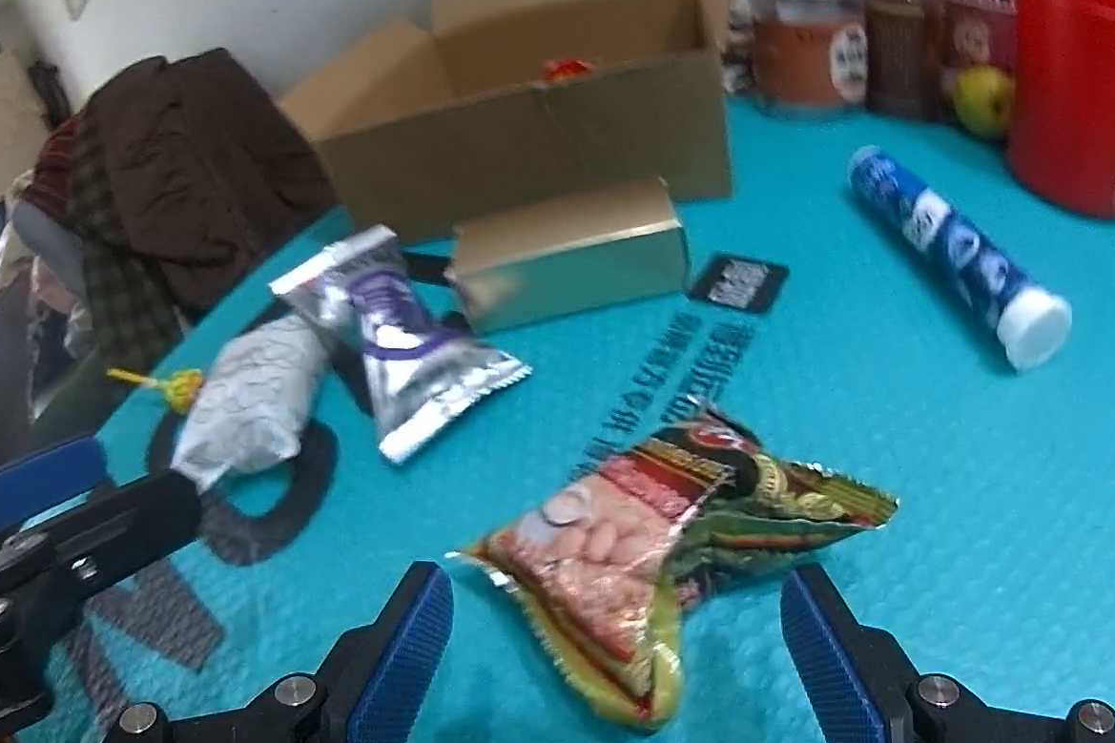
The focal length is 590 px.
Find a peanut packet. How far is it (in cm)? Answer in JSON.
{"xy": [678, 535], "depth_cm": 12.9}
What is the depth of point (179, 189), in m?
0.616
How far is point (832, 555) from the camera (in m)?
0.165
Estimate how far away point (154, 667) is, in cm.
17.4
